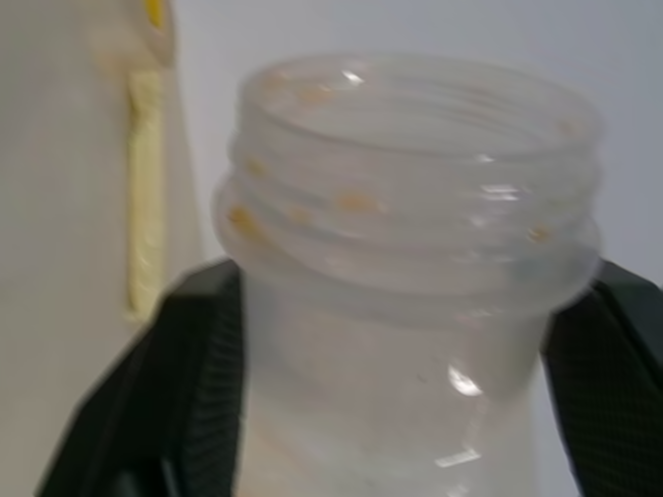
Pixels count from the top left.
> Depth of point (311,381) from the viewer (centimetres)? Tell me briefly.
Depth: 9.0 centimetres.
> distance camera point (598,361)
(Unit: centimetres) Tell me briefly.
7.6 centimetres from the camera.
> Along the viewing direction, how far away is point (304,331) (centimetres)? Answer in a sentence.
The camera is 8.3 centimetres from point (304,331).
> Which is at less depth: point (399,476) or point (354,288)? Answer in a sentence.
It's point (354,288).
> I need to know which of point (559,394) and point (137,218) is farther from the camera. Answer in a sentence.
I think point (137,218).
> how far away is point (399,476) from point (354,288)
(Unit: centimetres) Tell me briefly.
Looks like 4.3 centimetres.
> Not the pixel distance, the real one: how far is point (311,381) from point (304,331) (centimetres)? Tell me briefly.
Best guess: 1.1 centimetres.
